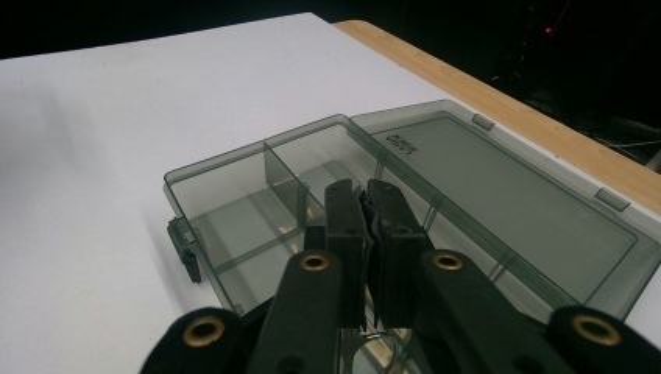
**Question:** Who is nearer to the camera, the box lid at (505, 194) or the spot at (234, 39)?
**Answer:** The nearer one is the box lid at (505, 194).

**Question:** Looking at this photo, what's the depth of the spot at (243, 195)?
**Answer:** Roughly 24 cm from the viewpoint.

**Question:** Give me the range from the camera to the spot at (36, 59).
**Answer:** Close to 35 cm.

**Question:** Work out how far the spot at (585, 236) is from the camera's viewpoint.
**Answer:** About 23 cm.

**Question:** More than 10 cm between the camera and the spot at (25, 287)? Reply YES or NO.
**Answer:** YES

